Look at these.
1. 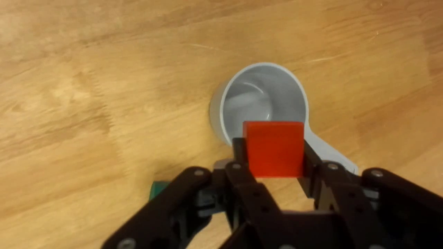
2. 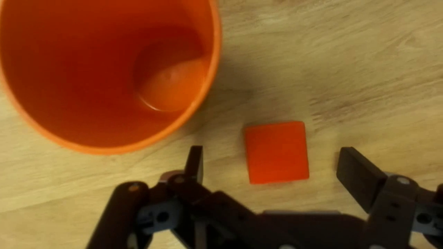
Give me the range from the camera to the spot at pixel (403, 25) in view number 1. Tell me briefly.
Roughly 13.5 inches from the viewpoint.
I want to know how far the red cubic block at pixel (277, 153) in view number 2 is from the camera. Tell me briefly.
5.6 inches from the camera.
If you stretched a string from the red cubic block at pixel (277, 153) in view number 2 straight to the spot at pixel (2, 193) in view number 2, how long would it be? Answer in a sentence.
That's roughly 7.5 inches.
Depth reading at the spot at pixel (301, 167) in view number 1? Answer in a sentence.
I'd estimate 5.8 inches.
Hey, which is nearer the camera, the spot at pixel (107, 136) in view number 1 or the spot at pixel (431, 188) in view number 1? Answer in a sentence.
The closer one is the spot at pixel (107, 136) in view number 1.
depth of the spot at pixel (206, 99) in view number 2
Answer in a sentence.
Its depth is about 6.6 inches.
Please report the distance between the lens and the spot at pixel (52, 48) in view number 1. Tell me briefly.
Somewhere near 8.5 inches.
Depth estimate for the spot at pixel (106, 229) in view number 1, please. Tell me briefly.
Around 9.5 inches.
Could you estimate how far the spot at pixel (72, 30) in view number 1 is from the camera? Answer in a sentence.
That's 8.7 inches.
